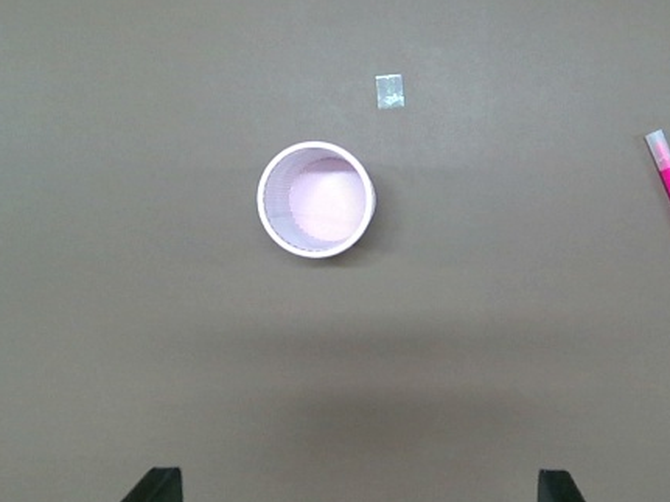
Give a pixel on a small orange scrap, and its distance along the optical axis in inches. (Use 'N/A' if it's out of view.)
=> N/A
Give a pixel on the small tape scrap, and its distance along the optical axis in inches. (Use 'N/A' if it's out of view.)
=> 390,94, 21.6 inches
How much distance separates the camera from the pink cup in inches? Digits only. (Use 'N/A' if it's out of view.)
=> 22.0
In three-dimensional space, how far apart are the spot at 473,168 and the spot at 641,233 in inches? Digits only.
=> 6.6
